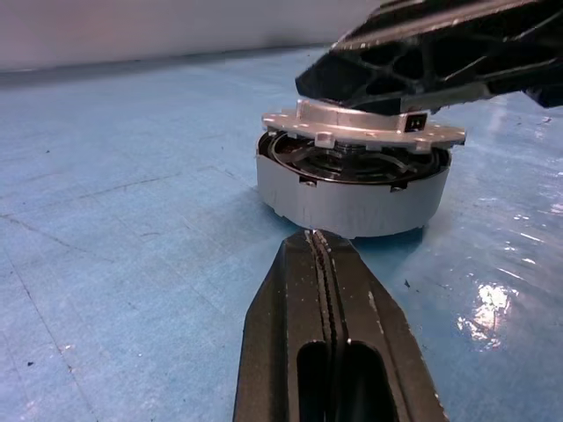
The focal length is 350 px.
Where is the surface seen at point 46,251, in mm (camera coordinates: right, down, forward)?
(-108, 17, 156)

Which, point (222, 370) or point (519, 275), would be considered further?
point (519, 275)

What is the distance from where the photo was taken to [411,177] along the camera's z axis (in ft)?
0.489

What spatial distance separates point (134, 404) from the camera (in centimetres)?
9.9

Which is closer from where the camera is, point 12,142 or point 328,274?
point 328,274

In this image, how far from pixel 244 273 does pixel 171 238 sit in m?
0.044

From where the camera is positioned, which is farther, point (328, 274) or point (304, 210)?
point (304, 210)

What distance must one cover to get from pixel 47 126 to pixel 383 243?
296 millimetres

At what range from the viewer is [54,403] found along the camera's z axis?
0.325ft

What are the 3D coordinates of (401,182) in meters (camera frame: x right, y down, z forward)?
(0.050, -0.013, 0.146)

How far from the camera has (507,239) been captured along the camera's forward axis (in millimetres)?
174

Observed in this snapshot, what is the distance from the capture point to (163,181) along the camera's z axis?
0.714ft

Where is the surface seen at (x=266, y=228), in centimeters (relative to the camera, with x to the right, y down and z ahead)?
(-0.9, 0.7, 17.8)

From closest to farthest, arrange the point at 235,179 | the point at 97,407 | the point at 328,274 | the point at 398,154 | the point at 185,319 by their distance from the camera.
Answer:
the point at 328,274
the point at 97,407
the point at 185,319
the point at 398,154
the point at 235,179

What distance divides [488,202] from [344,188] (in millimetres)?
116

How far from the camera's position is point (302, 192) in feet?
0.492

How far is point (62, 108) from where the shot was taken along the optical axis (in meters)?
0.339

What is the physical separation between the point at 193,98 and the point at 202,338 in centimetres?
32.0

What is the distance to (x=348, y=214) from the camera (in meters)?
0.147

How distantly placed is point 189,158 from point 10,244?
118 millimetres

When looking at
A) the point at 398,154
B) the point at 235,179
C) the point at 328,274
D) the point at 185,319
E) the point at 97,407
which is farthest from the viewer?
the point at 235,179

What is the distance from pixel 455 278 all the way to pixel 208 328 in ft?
0.344

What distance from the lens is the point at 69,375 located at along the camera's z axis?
106 mm
